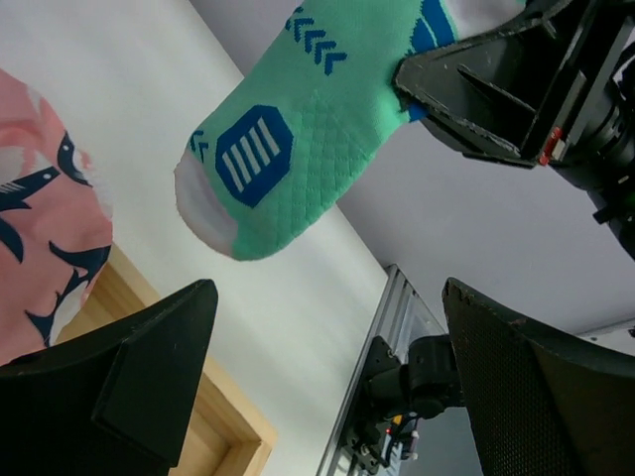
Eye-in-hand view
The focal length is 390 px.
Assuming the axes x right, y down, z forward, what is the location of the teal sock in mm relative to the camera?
(-10, -53, 185)
